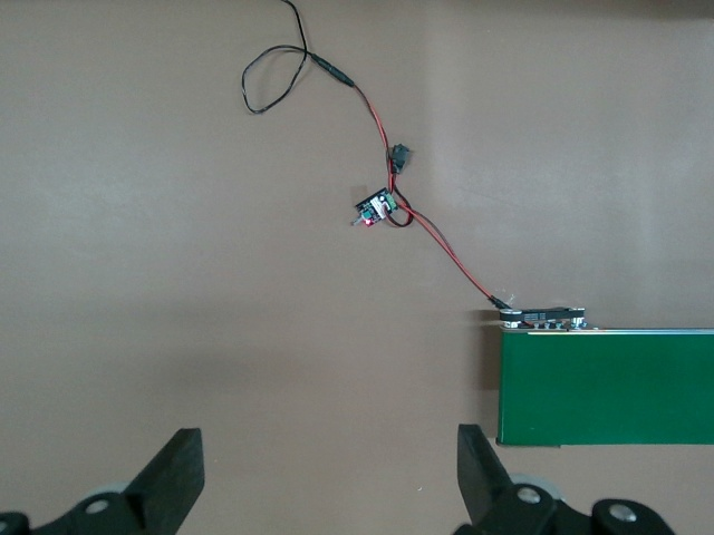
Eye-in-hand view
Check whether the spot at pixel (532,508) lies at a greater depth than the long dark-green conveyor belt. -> no
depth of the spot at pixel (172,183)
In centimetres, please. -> around 60.1 centimetres
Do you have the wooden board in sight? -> no
